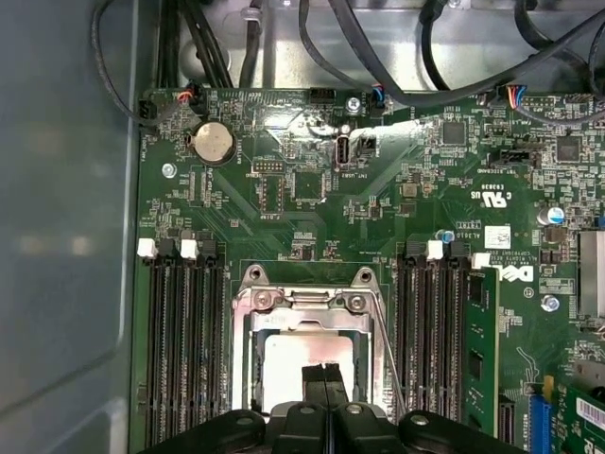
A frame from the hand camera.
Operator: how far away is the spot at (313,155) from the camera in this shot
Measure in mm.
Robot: 193 mm
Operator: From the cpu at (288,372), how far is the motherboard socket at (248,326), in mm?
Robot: 30 mm
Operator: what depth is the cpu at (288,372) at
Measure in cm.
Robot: 18.0 cm
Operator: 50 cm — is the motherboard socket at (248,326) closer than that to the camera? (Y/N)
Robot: Y
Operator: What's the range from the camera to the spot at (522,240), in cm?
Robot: 18.8 cm
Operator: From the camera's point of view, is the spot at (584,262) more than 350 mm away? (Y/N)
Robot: N
